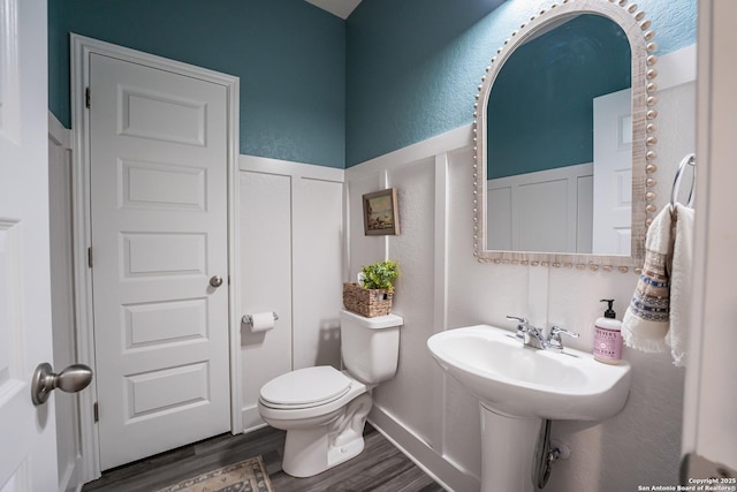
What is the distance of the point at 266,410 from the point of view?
4.78ft

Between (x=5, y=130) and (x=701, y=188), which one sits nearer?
(x=701, y=188)

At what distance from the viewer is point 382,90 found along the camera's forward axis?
6.33 feet

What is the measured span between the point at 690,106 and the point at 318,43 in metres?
2.11

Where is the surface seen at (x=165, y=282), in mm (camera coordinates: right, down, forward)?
(-1115, 202, 1663)

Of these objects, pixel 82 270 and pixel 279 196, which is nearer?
pixel 82 270

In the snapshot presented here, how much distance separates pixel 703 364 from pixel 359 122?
2118mm

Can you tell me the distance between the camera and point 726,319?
29cm

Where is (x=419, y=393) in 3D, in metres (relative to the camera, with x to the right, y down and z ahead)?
(0.28, 0.82, 1.68)

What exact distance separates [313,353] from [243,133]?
61.0 inches

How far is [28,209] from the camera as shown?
0.51 meters

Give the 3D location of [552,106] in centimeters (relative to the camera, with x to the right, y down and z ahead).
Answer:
(69, -53, 114)

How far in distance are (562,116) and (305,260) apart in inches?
64.6

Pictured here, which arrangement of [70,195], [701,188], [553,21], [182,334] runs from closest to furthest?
[701,188]
[553,21]
[70,195]
[182,334]

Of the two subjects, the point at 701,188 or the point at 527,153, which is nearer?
the point at 701,188

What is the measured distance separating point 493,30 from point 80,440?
271cm

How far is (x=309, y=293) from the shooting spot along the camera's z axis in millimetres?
2146

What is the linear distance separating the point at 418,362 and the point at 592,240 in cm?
106

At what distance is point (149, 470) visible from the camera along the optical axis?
156 centimetres

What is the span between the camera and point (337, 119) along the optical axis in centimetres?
225

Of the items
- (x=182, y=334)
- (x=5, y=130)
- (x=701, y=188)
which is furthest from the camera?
(x=182, y=334)

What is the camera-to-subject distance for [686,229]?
671 mm

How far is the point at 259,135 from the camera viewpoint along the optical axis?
1.95m
